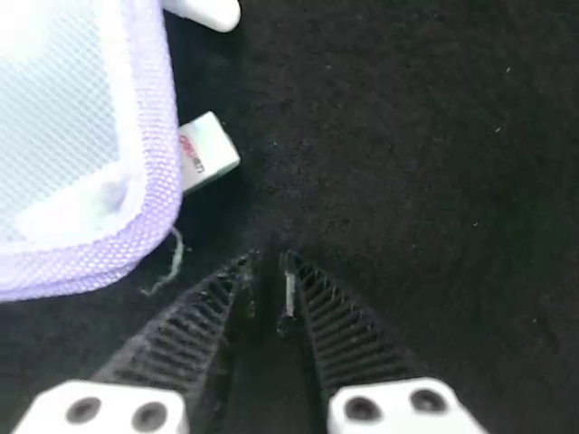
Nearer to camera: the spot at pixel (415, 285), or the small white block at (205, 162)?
small white block at (205, 162)
